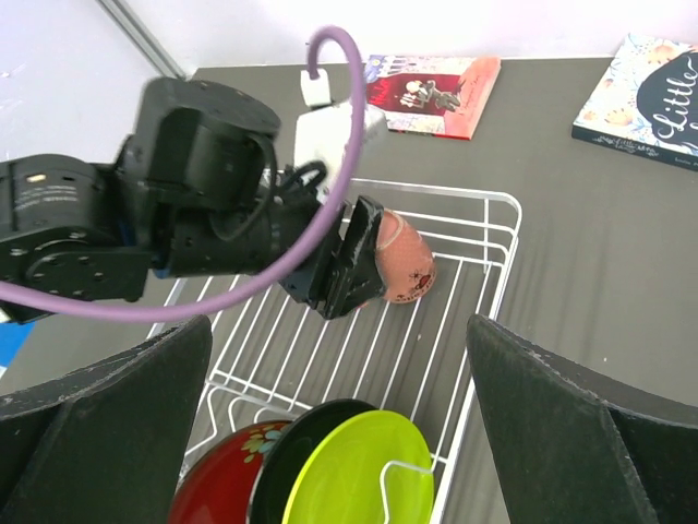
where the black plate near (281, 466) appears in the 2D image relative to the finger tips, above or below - Below.
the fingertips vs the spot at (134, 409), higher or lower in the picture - Higher.
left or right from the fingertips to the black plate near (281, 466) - Left.
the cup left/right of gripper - Right.
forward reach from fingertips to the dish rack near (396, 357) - 13.0 centimetres.
